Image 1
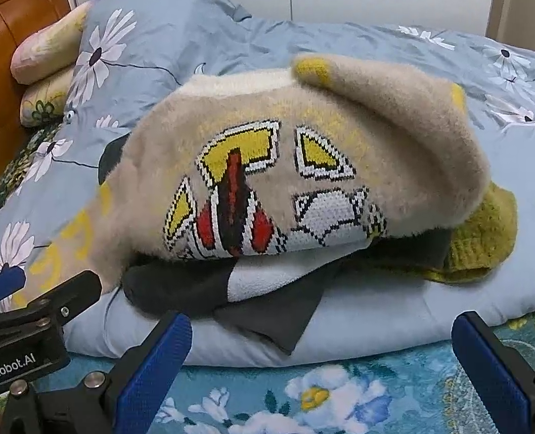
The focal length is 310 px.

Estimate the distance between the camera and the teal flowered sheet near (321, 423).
~24.8 cm
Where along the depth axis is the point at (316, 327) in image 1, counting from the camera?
~28.0 cm
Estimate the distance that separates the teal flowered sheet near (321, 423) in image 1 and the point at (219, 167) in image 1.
~25.2 cm
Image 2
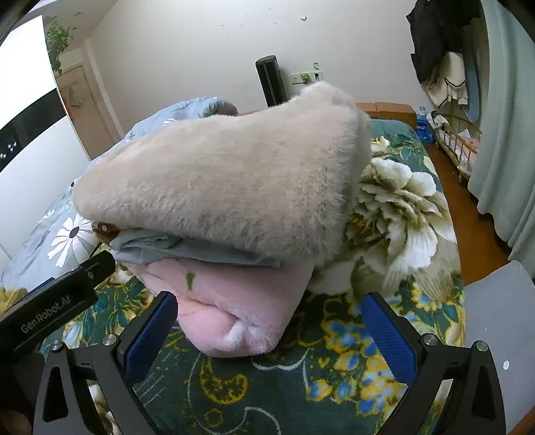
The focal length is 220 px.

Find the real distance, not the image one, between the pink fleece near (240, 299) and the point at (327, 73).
~148.9 cm
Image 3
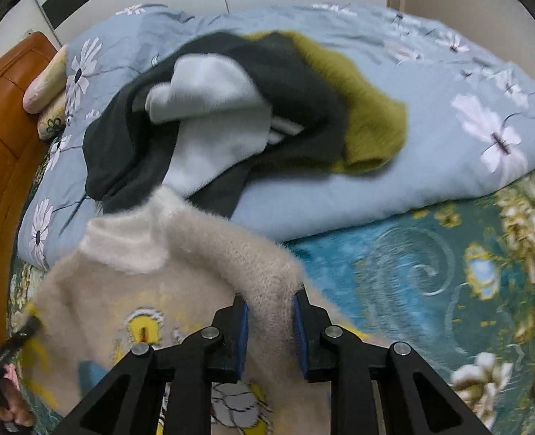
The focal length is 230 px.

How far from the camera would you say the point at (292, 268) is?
~10.6 cm
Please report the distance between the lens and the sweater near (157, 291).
~13.5 cm
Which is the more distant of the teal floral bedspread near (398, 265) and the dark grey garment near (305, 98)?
The teal floral bedspread
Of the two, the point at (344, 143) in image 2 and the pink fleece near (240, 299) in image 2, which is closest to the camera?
The point at (344, 143) in image 2
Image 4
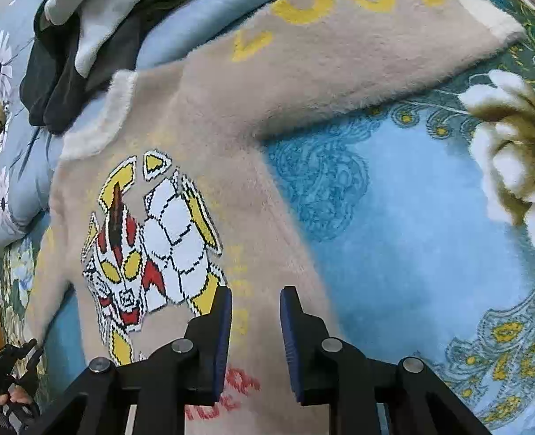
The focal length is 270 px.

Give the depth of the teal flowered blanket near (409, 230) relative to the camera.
~17.9 cm
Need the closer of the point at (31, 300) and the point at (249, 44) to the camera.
The point at (249, 44)
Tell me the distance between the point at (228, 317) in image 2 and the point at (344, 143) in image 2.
~14.6 cm
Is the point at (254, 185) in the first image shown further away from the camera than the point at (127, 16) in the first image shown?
No
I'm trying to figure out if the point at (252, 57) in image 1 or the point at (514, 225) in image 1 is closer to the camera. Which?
The point at (514, 225) in image 1
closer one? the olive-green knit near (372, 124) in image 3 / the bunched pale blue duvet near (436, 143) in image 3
The olive-green knit
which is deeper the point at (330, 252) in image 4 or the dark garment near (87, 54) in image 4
The dark garment near (87, 54) in image 4
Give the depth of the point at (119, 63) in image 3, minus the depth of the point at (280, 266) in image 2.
25.4 cm
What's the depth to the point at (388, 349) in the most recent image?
~16.8 cm
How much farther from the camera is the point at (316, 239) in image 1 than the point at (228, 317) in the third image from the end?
7.7 cm
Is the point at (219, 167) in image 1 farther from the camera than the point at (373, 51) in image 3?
No
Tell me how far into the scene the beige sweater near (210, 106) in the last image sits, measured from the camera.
~23.5 cm
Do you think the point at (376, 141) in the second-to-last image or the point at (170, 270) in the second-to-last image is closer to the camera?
The point at (170, 270) in the second-to-last image
